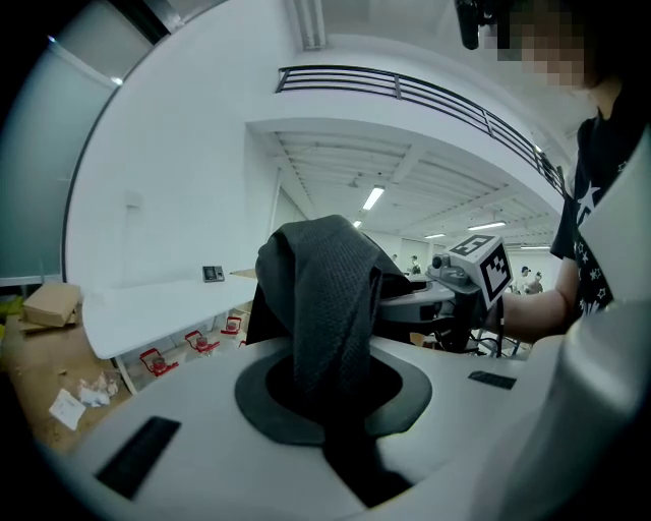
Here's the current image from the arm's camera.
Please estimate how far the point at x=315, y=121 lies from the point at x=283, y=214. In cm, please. Approx. 245.0 centimeters
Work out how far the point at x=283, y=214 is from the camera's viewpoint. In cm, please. Approx. 349.3 centimeters
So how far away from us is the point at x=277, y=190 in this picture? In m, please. Approx. 2.447 meters
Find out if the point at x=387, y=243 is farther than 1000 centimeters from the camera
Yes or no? No
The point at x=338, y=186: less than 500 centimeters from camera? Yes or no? Yes
